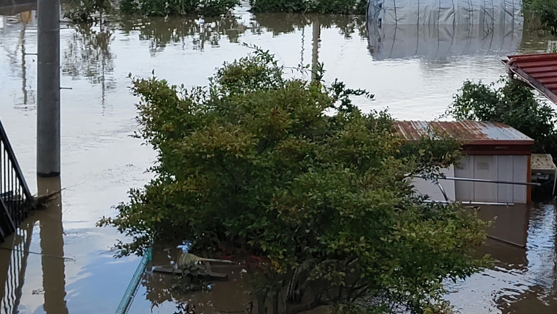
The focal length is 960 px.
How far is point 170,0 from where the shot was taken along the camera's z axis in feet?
120

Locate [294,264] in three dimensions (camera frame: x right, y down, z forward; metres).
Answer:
(0.10, 0.67, 6.06)

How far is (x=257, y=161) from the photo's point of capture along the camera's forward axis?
241 inches

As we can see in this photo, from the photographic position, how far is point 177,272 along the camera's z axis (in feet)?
33.8

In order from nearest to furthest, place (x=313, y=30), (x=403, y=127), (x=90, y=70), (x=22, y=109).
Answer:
1. (x=403, y=127)
2. (x=22, y=109)
3. (x=90, y=70)
4. (x=313, y=30)

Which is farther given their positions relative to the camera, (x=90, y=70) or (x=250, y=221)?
(x=90, y=70)

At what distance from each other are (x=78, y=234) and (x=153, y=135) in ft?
18.6

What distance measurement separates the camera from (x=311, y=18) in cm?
3721

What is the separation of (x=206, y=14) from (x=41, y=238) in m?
25.1

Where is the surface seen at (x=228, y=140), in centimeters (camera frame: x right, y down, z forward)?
(-30, -11, 598)

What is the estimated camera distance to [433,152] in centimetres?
1034

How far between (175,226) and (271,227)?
885 mm

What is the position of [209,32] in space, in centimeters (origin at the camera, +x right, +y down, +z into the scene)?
(-229, -414, 3227)

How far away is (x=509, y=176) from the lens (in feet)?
44.4

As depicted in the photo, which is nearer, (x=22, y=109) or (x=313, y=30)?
(x=22, y=109)

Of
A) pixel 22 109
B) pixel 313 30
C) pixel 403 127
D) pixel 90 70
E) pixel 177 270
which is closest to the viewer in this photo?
pixel 177 270

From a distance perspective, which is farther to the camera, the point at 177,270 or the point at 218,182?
the point at 177,270

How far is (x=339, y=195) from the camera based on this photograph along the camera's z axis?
19.0ft

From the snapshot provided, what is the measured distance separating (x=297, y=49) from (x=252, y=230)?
2230cm

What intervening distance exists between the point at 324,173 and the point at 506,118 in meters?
9.97

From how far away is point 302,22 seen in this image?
36.0 metres

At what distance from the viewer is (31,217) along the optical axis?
13.1 meters

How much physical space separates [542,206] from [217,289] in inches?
217
